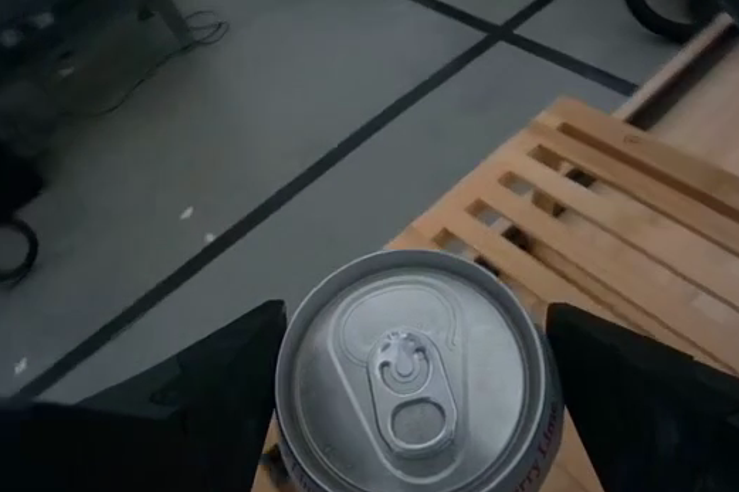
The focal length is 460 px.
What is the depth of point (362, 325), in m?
0.098
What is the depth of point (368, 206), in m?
1.590
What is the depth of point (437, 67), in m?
1.942
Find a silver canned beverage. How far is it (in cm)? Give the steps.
Position in the image: (419, 400)
Opposite edges: (277, 375), (556, 375)
Span in the image = 556 - 277 = 279 px
True span: about 5.7 cm
Depth = focal length * true span / span in the image = 460 * 5.7 / 279 = 9.4 cm
